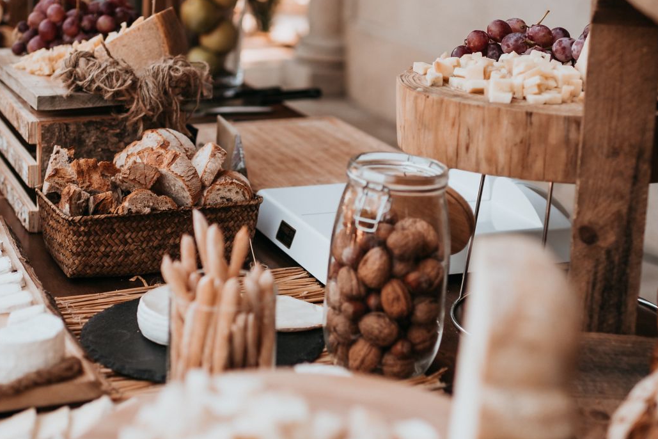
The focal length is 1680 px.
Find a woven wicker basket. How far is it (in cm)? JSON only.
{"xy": [129, 237], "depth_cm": 199.0}
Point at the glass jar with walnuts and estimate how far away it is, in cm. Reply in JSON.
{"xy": [388, 266], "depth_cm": 165.6}
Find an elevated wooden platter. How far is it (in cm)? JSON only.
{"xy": [512, 134], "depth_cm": 178.7}
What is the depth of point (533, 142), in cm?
178.1
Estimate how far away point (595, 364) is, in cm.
167.3
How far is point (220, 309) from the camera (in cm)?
154.3
